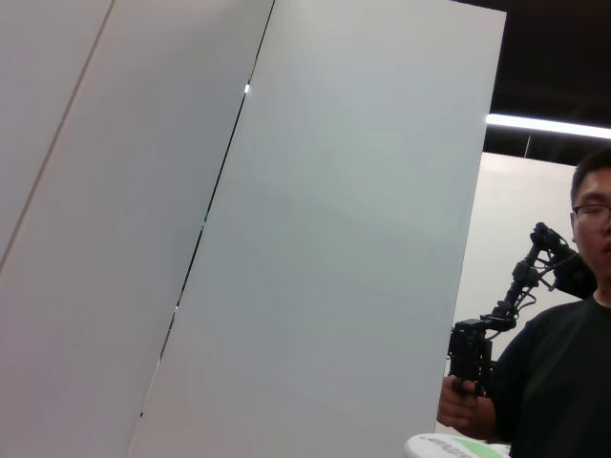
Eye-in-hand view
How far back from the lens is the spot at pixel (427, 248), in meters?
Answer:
0.879 m from the camera.
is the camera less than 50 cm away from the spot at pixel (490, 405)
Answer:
No.
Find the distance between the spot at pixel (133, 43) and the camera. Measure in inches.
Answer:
Somewhere near 23.4 in.
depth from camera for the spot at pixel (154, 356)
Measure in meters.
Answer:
The spot at pixel (154, 356) sits about 0.825 m away.
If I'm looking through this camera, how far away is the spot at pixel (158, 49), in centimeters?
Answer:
The spot at pixel (158, 49) sits about 65.0 cm away.
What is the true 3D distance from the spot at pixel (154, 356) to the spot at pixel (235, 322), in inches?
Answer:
That's roughly 4.8 in.
